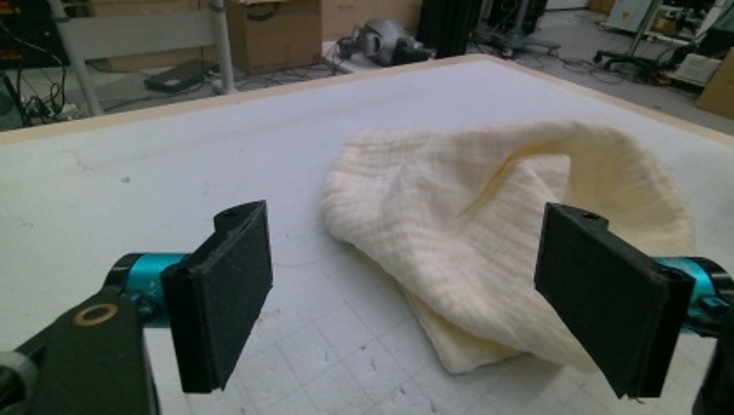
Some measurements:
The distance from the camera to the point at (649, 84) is 277.2 cm.
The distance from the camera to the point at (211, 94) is 197.0 cm.
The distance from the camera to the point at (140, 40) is 155.2 cm.
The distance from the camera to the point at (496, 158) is 20.2 cm.
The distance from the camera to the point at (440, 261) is 18.5 cm.
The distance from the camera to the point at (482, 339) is 17.1 cm.
